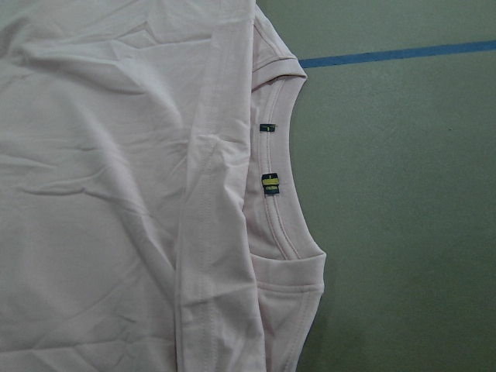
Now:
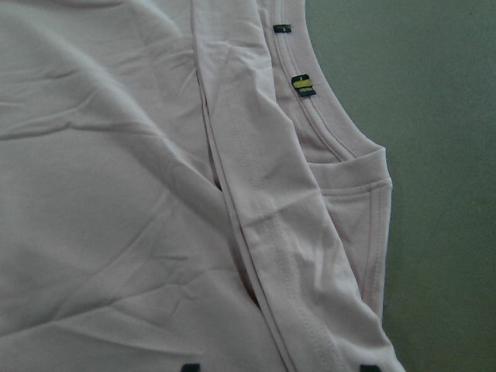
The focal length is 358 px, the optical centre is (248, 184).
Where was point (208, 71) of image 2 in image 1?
[194, 160]
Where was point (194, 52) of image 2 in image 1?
[188, 142]
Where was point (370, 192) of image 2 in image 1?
[302, 293]
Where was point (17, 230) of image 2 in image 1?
[27, 271]
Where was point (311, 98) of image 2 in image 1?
[274, 196]
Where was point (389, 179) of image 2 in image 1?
[321, 285]
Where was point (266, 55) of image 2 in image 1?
[247, 151]
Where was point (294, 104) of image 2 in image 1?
[260, 199]
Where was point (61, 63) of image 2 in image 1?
[89, 138]
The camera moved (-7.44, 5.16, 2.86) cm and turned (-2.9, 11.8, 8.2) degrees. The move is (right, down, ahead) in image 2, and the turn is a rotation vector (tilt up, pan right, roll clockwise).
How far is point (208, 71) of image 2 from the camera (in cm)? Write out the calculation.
Same point in image 1: (194, 160)
Lens distortion: small
Without the rotation = (194, 160) rotated by (2.9, -11.8, -8.2) degrees = (110, 154)
Disparity in x = 110 - 208 = -98 px
Pixels from centre = 110 - 248 = -138 px
Depth = (focal length * move right - pixels from centre * move ahead) / disparity = (358 * (-7.44) - (-138) * 2.86) / (-98) = (-2663.52 - (-394.68)) / (-98) = -2268.84 / (-98) = 23.2 cm
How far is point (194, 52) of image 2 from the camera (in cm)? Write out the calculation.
Same point in image 1: (188, 142)
Lens distortion: small
Without the rotation = (188, 142) rotated by (2.9, -11.8, -8.2) degrees = (101, 136)
Disparity in x = 101 - 194 = -93 px
Pixels from centre = 101 - 248 = -147 px
Depth = (focal length * move right - pixels from centre * move ahead) / disparity = (358 * (-7.44) - (-147) * 2.86) / (-93) = (-2663.52 - (-420.42)) / (-93) = -2243.1 / (-93) = 24.1 cm
